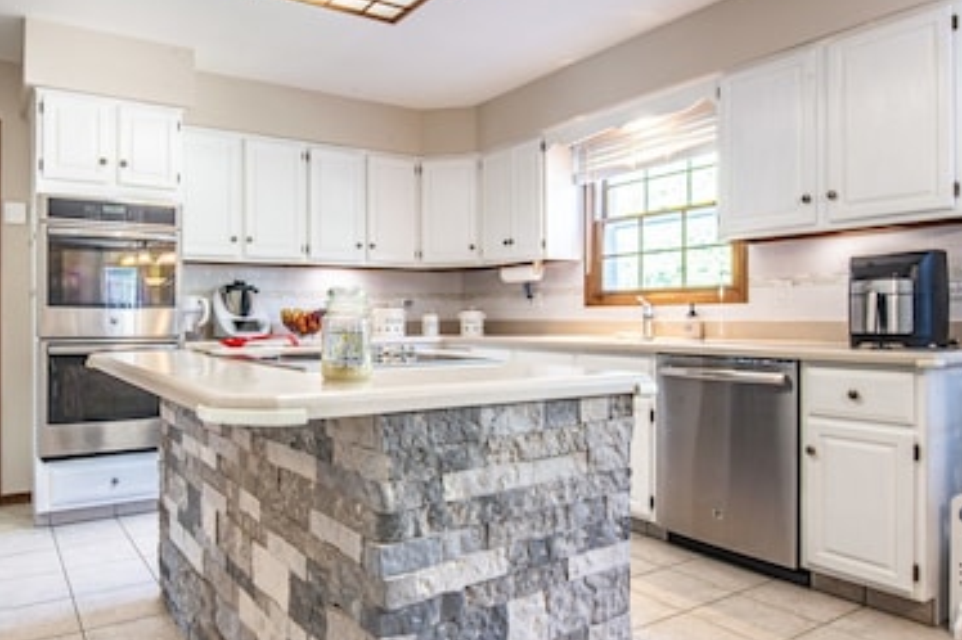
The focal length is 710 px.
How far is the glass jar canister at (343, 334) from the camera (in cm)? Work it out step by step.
Edges: (345, 287), (345, 382)
True size: about 18.2 cm
Apparent size = 382 - 287 = 95 px
Distance from the camera = focal length * true size / apparent size = 710 * 18.2 / 95 = 136.0 cm
